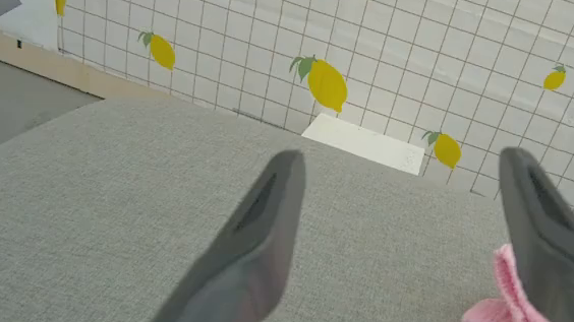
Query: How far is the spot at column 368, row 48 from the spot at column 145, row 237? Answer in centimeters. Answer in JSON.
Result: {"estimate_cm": 66.1}
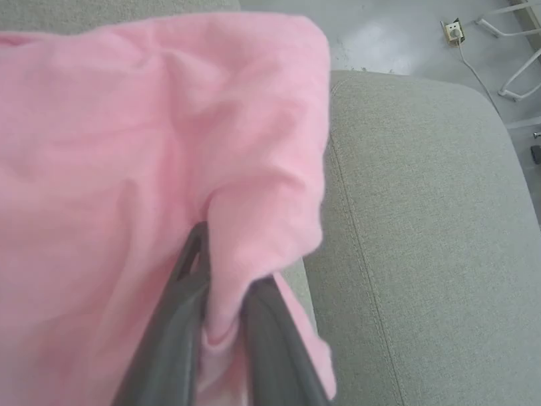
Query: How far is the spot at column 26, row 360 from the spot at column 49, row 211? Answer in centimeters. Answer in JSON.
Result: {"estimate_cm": 4.8}
